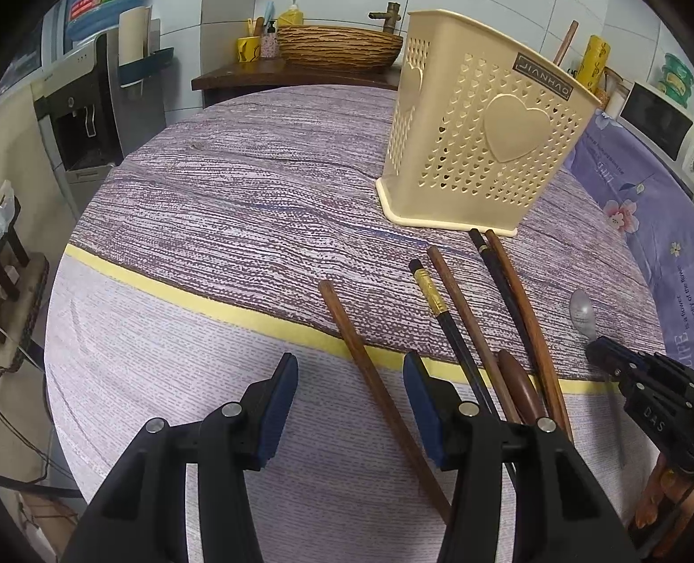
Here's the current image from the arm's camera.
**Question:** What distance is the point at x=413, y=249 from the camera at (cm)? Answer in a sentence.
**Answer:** From the lens, the point at x=413, y=249 is about 18.6 centimeters away.

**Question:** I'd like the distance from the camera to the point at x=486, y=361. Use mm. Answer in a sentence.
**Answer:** The depth of the point at x=486, y=361 is 137 millimeters.

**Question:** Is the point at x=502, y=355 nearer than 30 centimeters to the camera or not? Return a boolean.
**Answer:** True

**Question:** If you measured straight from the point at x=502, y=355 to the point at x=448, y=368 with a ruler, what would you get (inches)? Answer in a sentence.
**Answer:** The Euclidean distance from the point at x=502, y=355 to the point at x=448, y=368 measures 1.4 inches.

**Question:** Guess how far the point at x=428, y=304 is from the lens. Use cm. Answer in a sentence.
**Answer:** From the lens, the point at x=428, y=304 is about 15.9 centimeters away.

